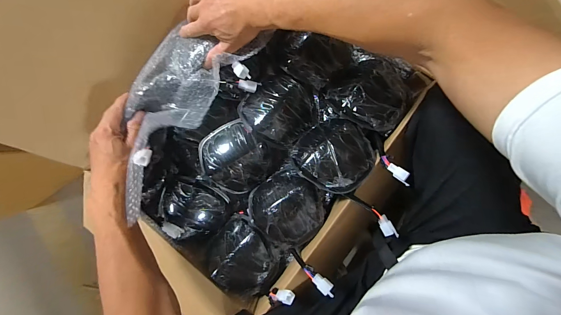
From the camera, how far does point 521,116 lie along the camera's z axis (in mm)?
205

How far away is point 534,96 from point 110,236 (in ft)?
1.55

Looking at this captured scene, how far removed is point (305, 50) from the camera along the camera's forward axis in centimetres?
45.3

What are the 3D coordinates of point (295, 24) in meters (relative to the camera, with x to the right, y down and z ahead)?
(0.020, -0.171, 0.353)

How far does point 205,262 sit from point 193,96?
303mm

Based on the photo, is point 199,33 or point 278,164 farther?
point 278,164

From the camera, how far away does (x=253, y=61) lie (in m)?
0.50

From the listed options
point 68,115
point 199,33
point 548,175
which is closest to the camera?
point 548,175

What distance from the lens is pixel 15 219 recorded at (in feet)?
3.98

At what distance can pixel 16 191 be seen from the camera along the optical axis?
1.23 metres

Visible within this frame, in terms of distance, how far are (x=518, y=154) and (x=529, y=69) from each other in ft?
0.21

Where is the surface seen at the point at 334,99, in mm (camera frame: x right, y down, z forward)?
(94, -102, 484)

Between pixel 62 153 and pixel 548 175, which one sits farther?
pixel 62 153

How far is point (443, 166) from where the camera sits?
0.42 meters

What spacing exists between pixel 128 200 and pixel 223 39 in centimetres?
27.5

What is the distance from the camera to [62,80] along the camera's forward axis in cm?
45.7

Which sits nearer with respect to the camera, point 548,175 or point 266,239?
point 548,175

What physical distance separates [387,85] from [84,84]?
0.51m

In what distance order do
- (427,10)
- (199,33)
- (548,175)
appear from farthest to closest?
(199,33) → (427,10) → (548,175)

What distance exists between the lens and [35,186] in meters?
1.27

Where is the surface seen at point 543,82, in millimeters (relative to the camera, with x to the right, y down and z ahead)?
(186, -53, 196)

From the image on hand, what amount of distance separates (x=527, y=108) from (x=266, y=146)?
361mm

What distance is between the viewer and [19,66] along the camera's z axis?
0.42 metres
